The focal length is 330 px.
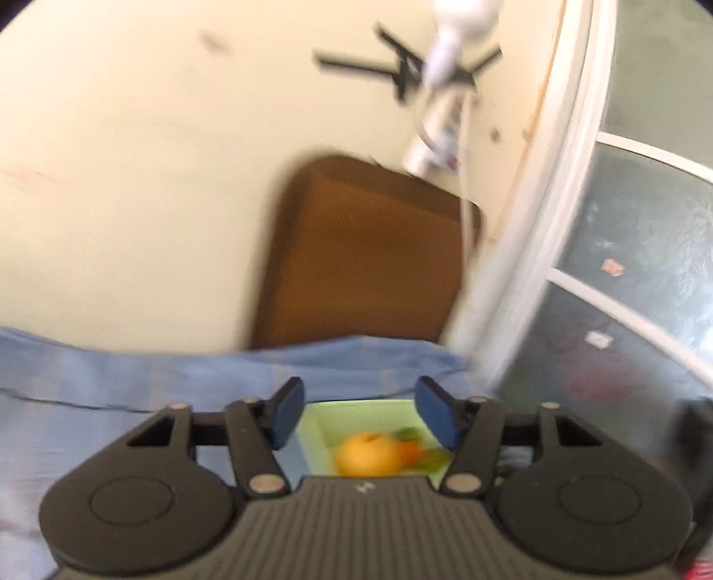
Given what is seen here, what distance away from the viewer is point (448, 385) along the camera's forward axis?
51.0cm

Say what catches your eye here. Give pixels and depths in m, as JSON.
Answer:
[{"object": "pale green square plastic tray", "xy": [357, 412], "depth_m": 0.340}]

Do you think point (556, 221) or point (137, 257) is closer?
point (137, 257)

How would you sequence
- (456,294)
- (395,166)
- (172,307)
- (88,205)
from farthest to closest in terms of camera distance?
(456,294) > (395,166) > (172,307) > (88,205)

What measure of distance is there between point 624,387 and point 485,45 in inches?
23.57

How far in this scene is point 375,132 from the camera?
15.20 inches

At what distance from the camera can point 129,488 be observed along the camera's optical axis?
0.05 meters

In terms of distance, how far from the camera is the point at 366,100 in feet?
1.18

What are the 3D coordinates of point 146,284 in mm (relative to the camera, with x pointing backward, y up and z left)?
(-330, 26, 257)

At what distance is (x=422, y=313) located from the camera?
0.56 metres

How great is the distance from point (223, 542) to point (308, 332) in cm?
41.9

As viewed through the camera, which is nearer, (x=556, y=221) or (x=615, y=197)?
(x=615, y=197)

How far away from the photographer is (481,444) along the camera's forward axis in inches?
2.85

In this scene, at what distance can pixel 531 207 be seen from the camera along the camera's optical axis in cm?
54.9

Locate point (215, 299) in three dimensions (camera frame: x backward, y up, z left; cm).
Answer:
(-38.5, 0.9, 18.5)

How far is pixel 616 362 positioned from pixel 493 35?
57.8cm

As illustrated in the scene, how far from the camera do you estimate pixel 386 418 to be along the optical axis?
1.177 ft

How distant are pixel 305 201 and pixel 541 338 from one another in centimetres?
46.0
